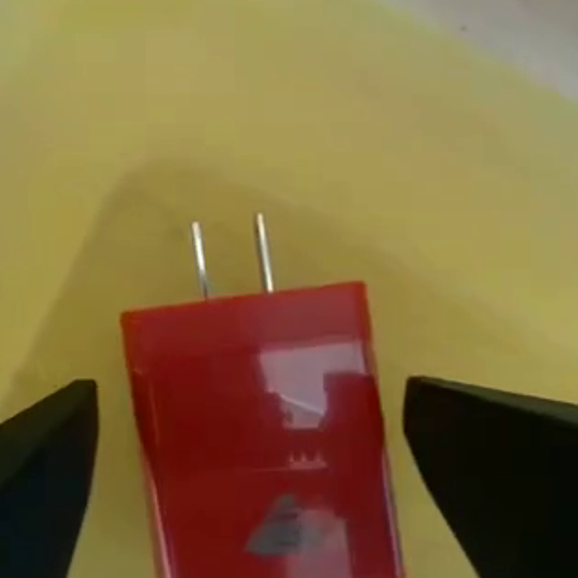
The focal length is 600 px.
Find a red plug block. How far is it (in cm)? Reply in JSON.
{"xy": [252, 362], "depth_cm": 10.4}
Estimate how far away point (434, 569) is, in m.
0.134
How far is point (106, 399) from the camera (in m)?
0.133
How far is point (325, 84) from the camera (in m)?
0.139
